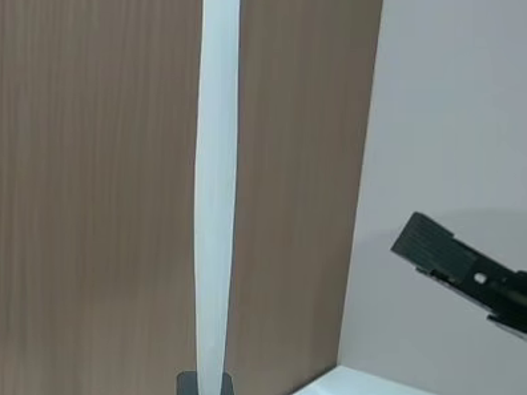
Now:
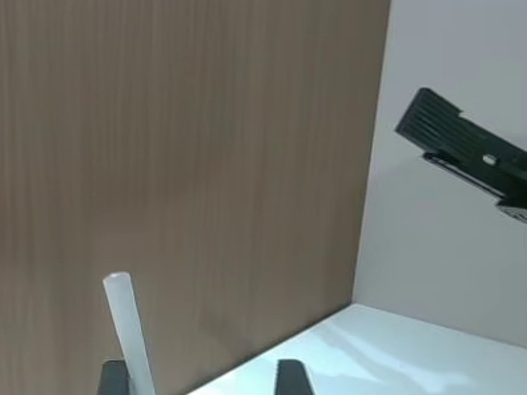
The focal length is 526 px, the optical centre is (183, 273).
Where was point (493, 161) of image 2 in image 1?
[483, 280]
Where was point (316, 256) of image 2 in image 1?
[302, 320]
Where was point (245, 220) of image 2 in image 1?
[235, 290]
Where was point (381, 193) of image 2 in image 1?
[365, 258]
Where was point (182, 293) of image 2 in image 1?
[172, 365]
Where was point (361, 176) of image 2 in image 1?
[346, 241]
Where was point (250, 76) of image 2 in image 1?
[242, 153]
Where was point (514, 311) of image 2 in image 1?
[496, 379]
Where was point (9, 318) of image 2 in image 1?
out of view
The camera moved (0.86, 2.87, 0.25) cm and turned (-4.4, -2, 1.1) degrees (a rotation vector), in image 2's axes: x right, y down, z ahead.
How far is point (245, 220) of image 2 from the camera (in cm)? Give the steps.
Same point in image 1: (235, 290)
Lens distortion: small
Without the rotation = (235, 290) rotated by (4.4, 2, -1.1) degrees = (254, 248)
Shift in y = 248 − 220 = 28 px
Pixels from centre = 248 − 273 = -25 px
Depth = (focal length × move down − pixels from centre × move ahead) / shift = (526 × 2.87 − (-25) × 0.25) / 28 = (1509.62 − (-6.25)) / 28 = 1515.87 / 28 = 54.1 cm
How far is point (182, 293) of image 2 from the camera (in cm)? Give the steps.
Same point in image 1: (172, 365)
Lens distortion: small
Without the rotation = (172, 365) rotated by (4.4, 2, -1.1) degrees = (192, 324)
Shift in y = 324 − 293 = 31 px
Pixels from centre = 324 − 273 = 51 px
Depth = (focal length × move down − pixels from centre × move ahead) / shift = (526 × 2.87 − 51 × 0.25) / 31 = (1509.62 − 12.75) / 31 = 1496.87 / 31 = 48.3 cm
